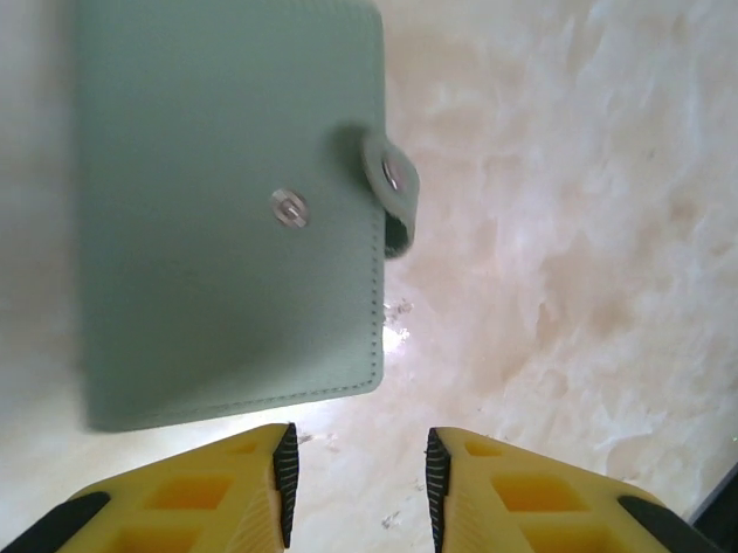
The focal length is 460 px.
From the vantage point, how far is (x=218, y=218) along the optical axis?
0.339 feet

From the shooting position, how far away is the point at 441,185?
162 mm

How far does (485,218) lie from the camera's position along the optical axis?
0.173 meters

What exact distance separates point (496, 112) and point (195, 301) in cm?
12.7

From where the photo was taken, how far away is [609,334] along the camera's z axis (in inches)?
8.44

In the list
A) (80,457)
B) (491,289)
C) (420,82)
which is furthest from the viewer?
(491,289)

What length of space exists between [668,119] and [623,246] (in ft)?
0.209

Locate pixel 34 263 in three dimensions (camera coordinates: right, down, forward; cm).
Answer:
(-8.2, -0.3, 11.0)

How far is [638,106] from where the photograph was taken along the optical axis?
20.5 cm

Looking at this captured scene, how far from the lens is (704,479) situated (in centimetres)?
27.1

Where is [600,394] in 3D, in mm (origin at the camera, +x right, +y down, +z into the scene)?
(109, 56, 217)

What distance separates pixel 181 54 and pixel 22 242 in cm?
5.9

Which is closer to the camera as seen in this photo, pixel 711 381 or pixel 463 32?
pixel 463 32

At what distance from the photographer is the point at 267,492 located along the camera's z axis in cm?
6.8

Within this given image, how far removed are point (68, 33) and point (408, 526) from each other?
0.188 m

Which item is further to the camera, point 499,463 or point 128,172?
point 128,172

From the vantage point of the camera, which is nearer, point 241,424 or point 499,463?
point 499,463

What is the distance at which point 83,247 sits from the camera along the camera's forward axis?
0.363 feet

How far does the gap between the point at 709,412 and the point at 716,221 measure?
0.109 metres

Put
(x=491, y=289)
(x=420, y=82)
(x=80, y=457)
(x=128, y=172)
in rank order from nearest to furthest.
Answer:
(x=128, y=172) → (x=80, y=457) → (x=420, y=82) → (x=491, y=289)

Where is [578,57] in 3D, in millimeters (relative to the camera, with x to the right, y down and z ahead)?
(84, -88, 185)

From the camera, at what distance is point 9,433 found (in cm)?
11.1

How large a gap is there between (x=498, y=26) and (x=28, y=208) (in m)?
0.159
